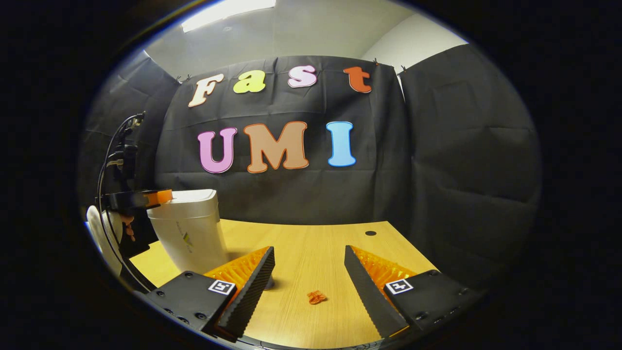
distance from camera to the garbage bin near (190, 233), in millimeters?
295 millimeters.
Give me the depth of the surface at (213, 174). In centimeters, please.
85.2 centimeters.
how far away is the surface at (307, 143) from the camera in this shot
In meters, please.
0.832 meters.
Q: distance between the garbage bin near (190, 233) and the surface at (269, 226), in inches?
19.9 inches.
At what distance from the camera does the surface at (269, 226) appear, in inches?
30.9 inches.
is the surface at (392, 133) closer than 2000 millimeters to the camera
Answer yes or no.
Yes.
